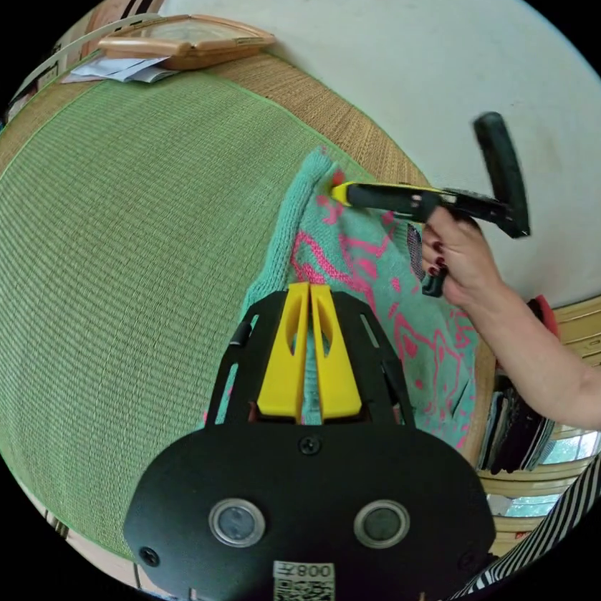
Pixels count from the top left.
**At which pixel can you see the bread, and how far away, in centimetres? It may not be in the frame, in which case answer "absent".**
absent

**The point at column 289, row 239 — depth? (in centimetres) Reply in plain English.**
About 20.9 centimeters.

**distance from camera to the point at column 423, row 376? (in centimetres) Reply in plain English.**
Close to 26.6 centimeters.

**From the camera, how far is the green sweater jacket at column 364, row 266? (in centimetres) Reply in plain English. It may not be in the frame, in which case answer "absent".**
Somewhere near 25.6 centimeters.

